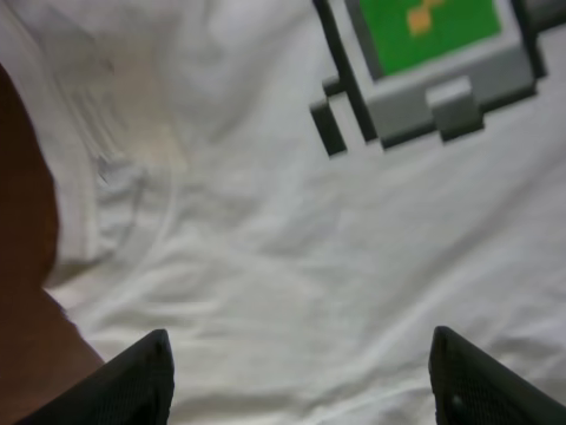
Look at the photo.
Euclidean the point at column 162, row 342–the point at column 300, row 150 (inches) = 5
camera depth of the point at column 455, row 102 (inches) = 7
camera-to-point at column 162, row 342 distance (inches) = 4
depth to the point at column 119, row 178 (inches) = 8
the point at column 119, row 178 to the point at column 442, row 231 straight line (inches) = 7
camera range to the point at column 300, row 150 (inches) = 8
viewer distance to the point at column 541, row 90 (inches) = 7
